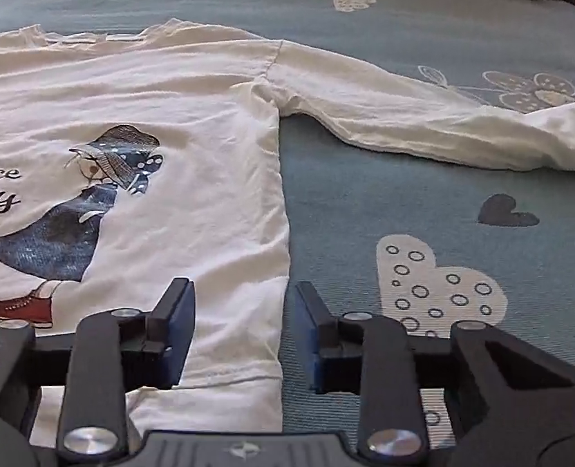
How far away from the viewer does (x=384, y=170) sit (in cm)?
34.7

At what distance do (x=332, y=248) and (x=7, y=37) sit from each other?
1.646 feet

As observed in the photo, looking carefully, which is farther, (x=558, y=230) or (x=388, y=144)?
(x=388, y=144)

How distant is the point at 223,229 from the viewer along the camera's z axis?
287 millimetres

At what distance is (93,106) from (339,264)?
0.261 m

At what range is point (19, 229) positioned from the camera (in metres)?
0.274

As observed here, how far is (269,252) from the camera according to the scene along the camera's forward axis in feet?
0.882

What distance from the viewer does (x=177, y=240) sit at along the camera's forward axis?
10.89 inches

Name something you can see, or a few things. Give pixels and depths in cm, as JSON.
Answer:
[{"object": "bed sheet", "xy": [572, 287], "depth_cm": 26.0}]

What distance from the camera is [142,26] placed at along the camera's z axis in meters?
0.575

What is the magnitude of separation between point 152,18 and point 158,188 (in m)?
0.389

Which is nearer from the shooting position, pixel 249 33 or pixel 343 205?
pixel 343 205

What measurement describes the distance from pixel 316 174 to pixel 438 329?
0.465 feet

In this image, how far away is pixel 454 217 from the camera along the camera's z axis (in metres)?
0.308

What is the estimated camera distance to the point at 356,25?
2.009 feet

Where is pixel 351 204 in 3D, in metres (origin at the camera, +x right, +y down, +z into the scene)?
(0.039, -0.017, 0.317)

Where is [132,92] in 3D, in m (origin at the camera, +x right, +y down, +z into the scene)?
(-0.136, -0.123, 0.427)

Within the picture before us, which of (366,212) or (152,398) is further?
(366,212)
